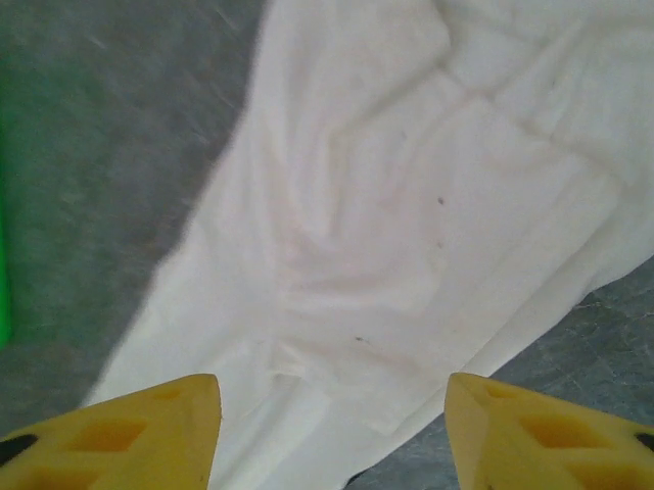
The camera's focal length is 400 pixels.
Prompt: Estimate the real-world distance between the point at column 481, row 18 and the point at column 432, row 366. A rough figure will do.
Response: Taking depth into account, the point at column 481, row 18 and the point at column 432, row 366 are 0.19 m apart.

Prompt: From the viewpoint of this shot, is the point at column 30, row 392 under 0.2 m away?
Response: No.

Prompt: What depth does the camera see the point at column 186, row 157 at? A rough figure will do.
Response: From where the picture was taken, the point at column 186, row 157 is about 0.30 m away.

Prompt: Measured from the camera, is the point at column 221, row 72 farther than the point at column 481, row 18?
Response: Yes.

